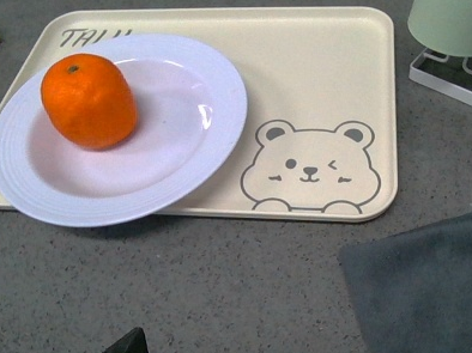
| lens-to-orange distance (millimetres) | 376 |
| depth at the plate at <188, 89> (millimetres) | 443 |
| required jaw opening for the orange (millimetres) | 68 |
